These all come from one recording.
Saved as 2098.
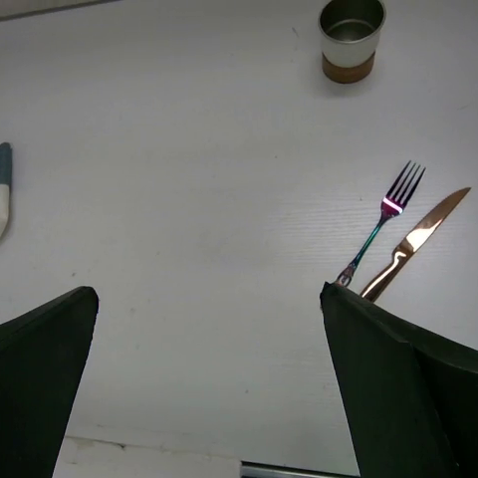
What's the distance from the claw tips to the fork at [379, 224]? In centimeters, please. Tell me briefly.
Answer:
I estimate 37.6 centimetres.
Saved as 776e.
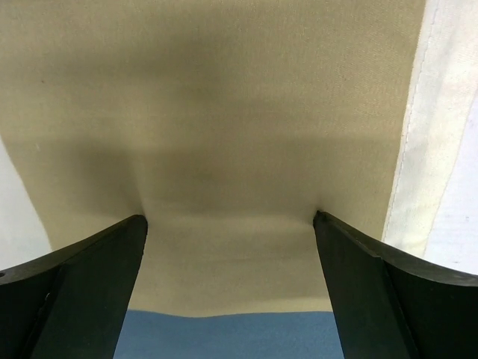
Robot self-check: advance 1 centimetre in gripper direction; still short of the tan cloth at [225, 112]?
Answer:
yes
